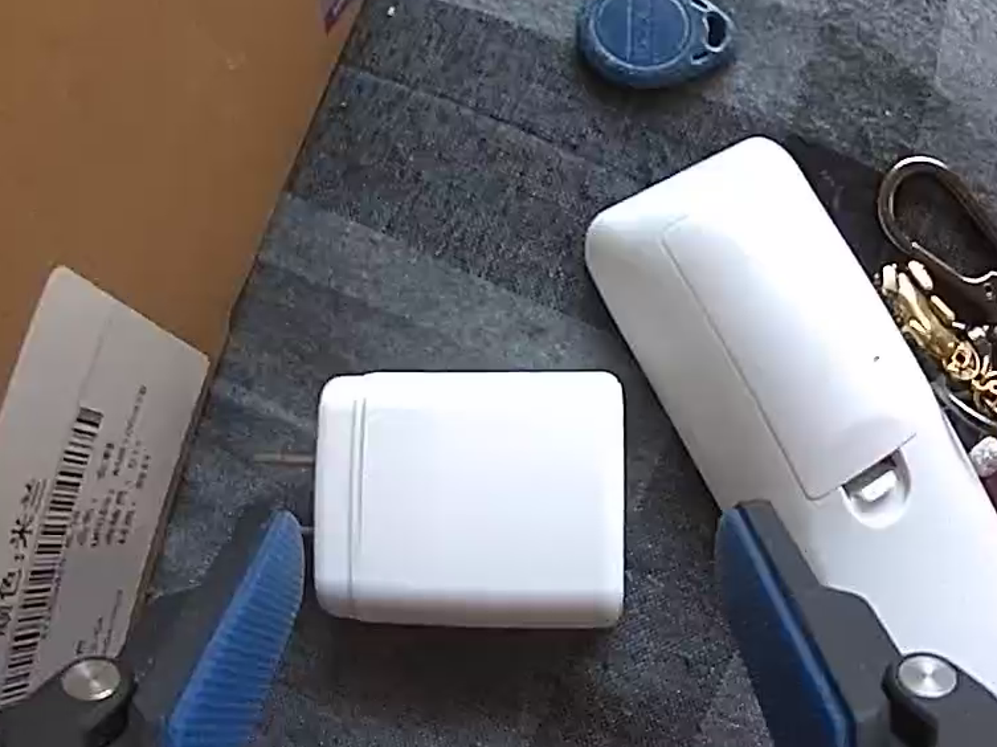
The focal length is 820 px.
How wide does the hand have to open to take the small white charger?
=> around 5.0cm
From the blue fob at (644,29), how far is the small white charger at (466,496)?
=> around 10.0cm
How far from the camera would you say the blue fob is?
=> around 16.2cm
